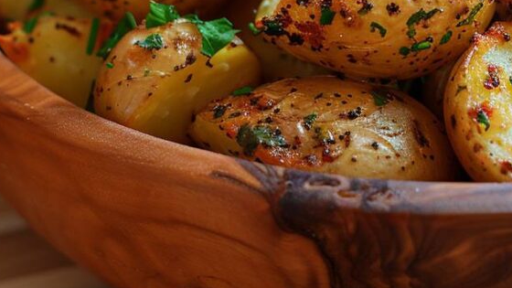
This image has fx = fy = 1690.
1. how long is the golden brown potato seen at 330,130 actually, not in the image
0.06 metres
